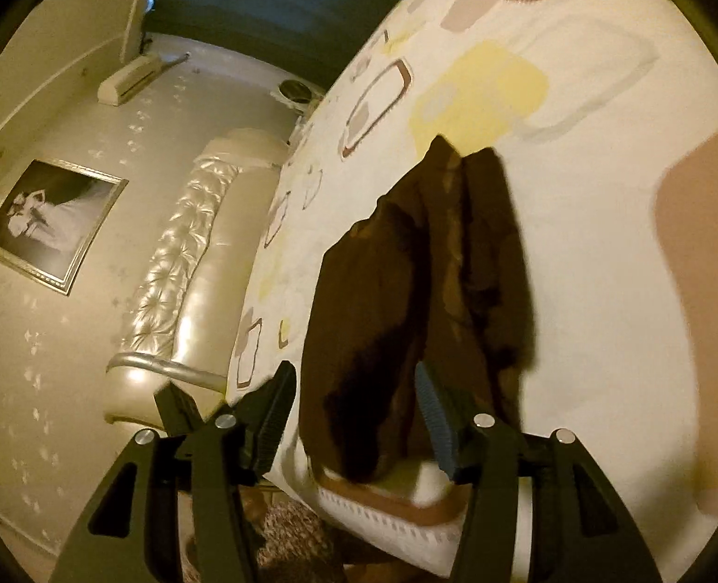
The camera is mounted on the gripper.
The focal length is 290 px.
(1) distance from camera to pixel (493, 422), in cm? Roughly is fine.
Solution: Close to 7 centimetres.
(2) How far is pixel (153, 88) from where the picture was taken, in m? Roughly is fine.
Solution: Its depth is about 1.62 metres.
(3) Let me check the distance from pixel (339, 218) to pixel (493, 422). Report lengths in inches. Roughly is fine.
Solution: Just about 17 inches.
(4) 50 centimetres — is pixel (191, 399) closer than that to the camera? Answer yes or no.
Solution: yes
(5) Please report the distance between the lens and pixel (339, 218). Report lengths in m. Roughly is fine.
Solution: Pixel (339, 218) sits about 0.47 metres away.
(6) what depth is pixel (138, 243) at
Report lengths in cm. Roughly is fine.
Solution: I'd say 127 centimetres.
